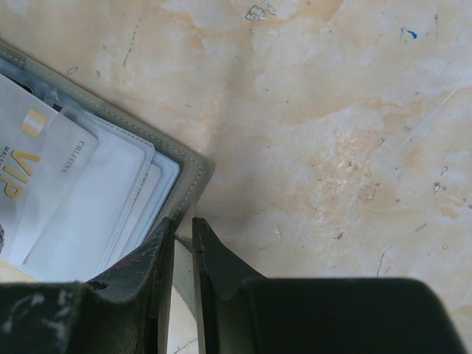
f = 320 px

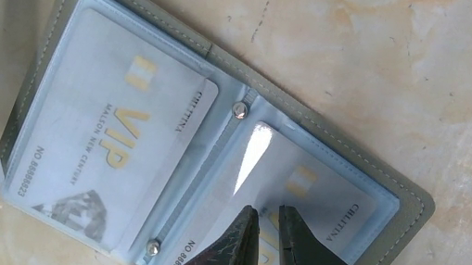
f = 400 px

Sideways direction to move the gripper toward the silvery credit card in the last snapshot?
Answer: Left.
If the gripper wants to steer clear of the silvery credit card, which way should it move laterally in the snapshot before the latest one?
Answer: Right.
